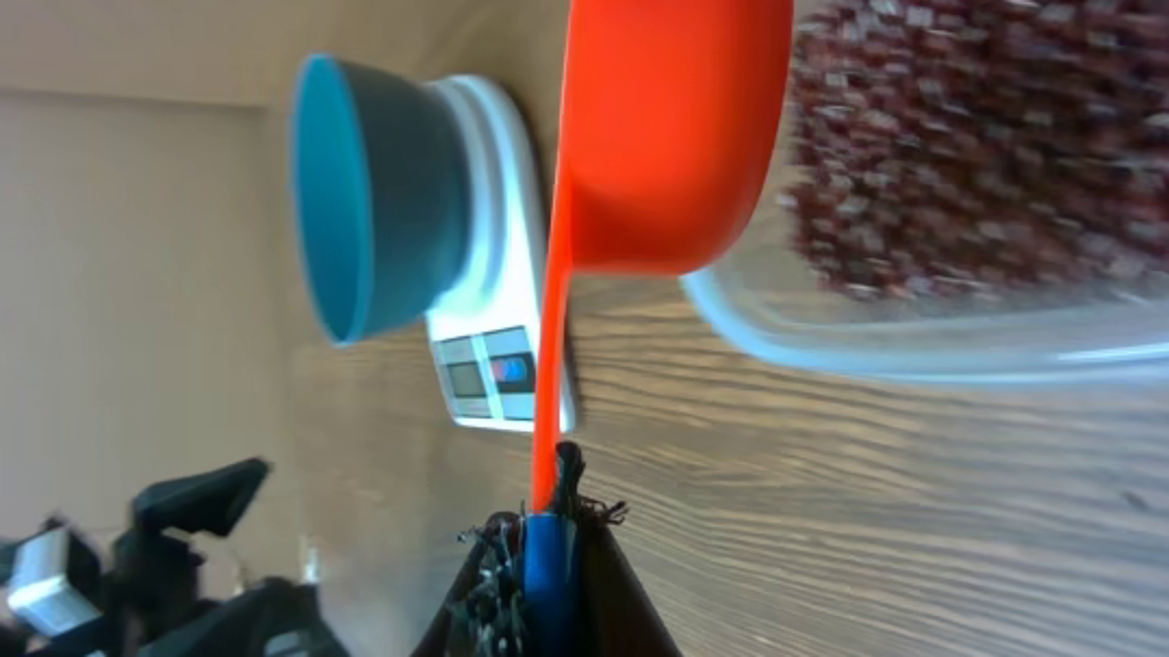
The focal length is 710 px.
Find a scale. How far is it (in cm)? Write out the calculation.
Position in the image: (482, 315)
Edge pixels: (484, 425), (487, 81)
Span in the image = sqrt((487 - 484)^2 + (425 - 81)^2) = 344 px
Real span: about 21.5 cm
Distance from the camera = focal length * real span / span in the image = 710 * 21.5 / 344 = 44.4 cm
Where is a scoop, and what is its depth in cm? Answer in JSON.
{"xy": [675, 66], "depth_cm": 9.7}
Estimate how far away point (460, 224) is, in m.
0.381
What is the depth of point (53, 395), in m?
0.954
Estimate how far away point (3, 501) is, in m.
0.925
